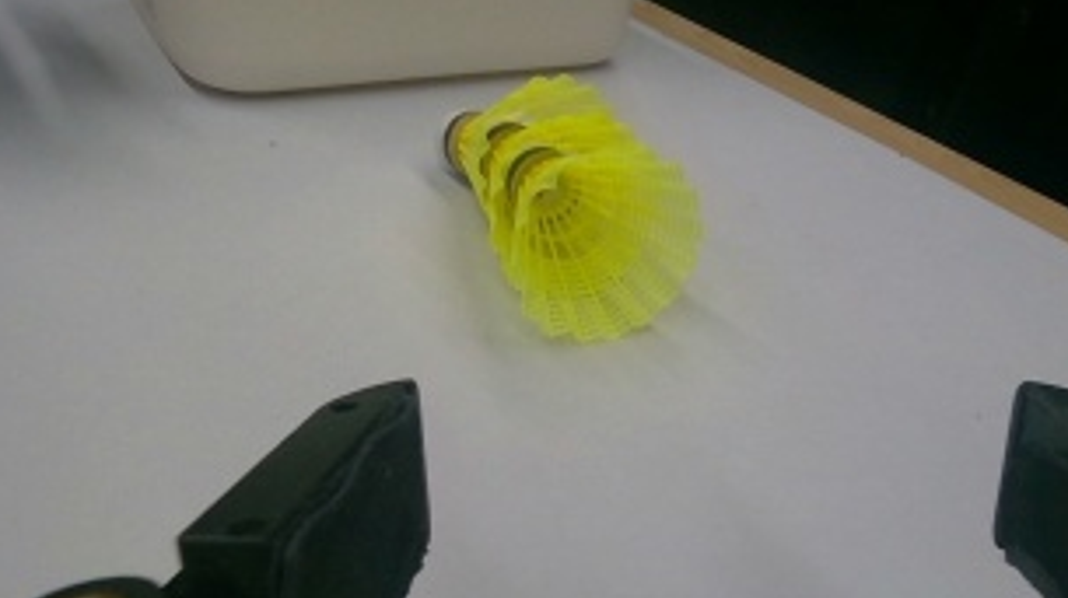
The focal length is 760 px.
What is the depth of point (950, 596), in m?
0.20
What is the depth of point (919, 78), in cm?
142.1
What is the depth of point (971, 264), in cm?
33.9
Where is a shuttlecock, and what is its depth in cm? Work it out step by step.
Position in the image: (583, 204)
Edge pixels: (526, 86), (647, 327)
Size in pixels = √((647 − 526)² + (327 − 86)²) = 270 px
True size ≈ 9.5 cm
Depth = focal length × true size ÷ size in pixels = 760 × 9.5 ÷ 270 = 26.7 cm
